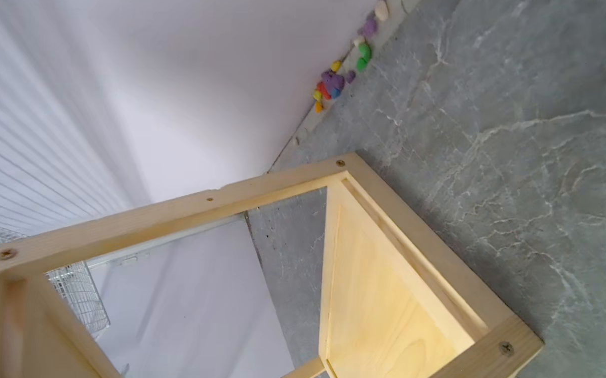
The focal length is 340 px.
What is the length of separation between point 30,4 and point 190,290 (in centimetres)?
69.1

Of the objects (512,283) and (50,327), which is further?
(50,327)

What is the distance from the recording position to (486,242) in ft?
0.539

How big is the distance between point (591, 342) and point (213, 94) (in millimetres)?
264

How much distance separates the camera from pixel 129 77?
0.746ft

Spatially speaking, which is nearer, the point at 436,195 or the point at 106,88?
the point at 436,195

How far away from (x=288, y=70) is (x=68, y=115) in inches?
5.79

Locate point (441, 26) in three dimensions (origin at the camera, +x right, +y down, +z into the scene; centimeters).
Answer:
(6.9, -7.4, 16.3)

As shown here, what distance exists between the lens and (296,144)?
371mm

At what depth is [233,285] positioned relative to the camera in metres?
0.803

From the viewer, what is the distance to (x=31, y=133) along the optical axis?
27.6 centimetres

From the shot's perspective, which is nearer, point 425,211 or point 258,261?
point 425,211

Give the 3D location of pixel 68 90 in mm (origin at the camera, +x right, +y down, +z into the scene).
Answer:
(-132, -52, 228)

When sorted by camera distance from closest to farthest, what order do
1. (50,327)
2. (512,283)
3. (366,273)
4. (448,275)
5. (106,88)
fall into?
(512,283) → (448,275) → (50,327) → (106,88) → (366,273)

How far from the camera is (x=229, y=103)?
28.3cm

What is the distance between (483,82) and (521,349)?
0.392 feet

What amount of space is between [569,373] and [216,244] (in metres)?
0.748

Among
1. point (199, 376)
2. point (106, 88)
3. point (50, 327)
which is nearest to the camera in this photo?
point (50, 327)

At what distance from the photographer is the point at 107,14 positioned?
0.578 feet

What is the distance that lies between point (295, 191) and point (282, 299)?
1.482ft

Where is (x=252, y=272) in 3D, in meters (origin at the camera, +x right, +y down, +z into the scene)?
(-0.111, 0.187, 0.817)

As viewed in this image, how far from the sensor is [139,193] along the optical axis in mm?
506

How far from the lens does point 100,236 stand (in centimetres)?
20.3
